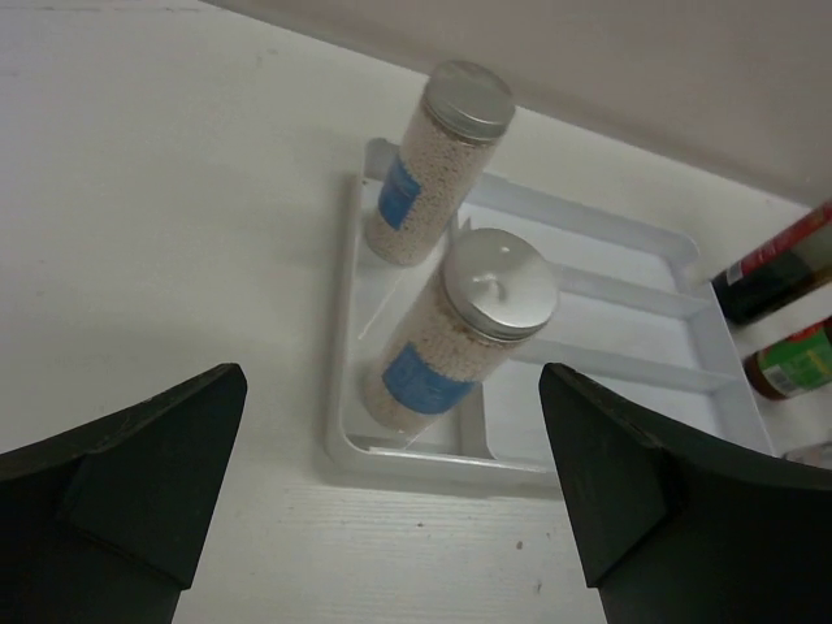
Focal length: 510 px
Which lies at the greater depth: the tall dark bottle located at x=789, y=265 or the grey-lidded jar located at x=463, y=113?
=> tall dark bottle
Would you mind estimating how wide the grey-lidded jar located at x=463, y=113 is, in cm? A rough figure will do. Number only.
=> 5
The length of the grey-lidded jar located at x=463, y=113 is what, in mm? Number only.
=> 157
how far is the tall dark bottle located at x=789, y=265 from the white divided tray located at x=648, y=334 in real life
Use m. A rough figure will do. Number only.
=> 0.15
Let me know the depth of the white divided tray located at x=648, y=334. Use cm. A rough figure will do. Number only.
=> 48
